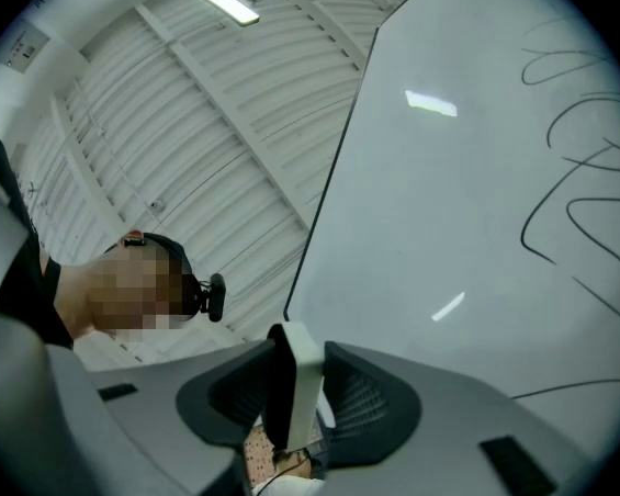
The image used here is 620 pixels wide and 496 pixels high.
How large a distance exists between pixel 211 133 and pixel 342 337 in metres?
1.866

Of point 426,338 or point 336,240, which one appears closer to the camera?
point 426,338

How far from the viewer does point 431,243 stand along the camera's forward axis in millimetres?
151

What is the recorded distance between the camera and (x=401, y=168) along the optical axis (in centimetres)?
21.2

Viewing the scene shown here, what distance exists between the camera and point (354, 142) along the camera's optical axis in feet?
1.184

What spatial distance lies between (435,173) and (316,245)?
0.301 meters

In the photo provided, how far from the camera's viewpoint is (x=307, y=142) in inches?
60.88

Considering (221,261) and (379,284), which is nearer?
(379,284)

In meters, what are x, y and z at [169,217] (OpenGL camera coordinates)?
(-1.372, 0.317, -1.309)

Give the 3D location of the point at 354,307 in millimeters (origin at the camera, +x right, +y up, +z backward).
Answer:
(67, -87, -230)

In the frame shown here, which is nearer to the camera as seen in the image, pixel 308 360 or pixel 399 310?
pixel 308 360

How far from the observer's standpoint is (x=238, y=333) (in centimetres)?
182.5

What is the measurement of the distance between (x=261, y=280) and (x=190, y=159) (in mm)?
1431

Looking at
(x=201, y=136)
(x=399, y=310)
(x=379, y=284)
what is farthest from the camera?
(x=201, y=136)

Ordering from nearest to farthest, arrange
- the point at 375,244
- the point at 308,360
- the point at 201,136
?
the point at 308,360 → the point at 375,244 → the point at 201,136

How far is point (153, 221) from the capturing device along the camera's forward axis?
1.250 metres

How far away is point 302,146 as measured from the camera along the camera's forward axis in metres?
1.541

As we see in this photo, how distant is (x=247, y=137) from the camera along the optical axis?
122.3 centimetres

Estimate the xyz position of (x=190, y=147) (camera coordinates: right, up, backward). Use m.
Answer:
(-1.105, 0.967, -1.213)

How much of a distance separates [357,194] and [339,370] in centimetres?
29.2

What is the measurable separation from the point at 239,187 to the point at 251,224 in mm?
383

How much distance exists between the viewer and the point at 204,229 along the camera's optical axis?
4.767ft

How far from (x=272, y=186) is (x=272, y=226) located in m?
0.406
